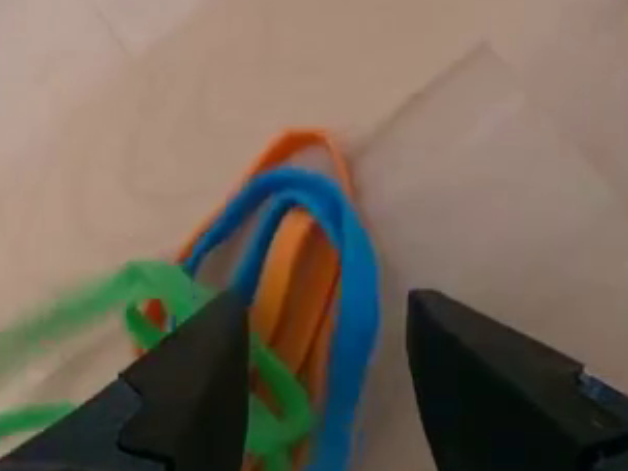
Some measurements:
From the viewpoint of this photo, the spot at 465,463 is 0.086m away.
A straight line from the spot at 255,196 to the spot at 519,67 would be 0.055m long.
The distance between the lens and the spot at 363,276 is 0.121m.
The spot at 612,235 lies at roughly 0.120m from the camera.
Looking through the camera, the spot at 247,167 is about 0.138m away.
